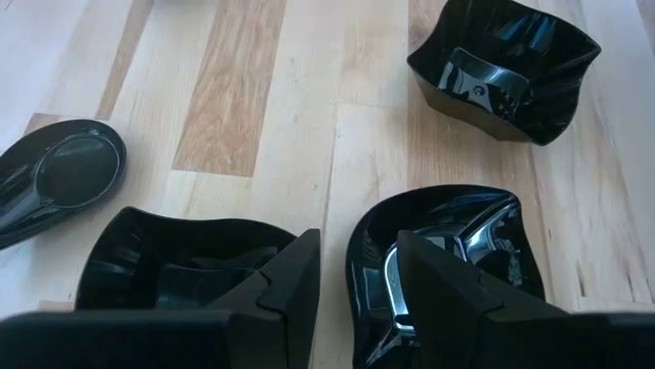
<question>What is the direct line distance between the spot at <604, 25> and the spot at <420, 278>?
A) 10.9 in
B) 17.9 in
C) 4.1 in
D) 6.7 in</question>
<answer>A)</answer>
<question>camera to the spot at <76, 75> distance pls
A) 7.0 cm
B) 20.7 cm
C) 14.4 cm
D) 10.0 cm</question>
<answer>B)</answer>
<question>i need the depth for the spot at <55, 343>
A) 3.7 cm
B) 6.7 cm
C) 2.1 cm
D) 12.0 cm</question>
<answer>A)</answer>
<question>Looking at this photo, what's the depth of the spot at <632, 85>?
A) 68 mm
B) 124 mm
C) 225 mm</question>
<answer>C)</answer>
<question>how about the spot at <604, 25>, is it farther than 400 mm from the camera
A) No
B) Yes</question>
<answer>A)</answer>
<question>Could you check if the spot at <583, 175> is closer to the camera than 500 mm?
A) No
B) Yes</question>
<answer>B)</answer>
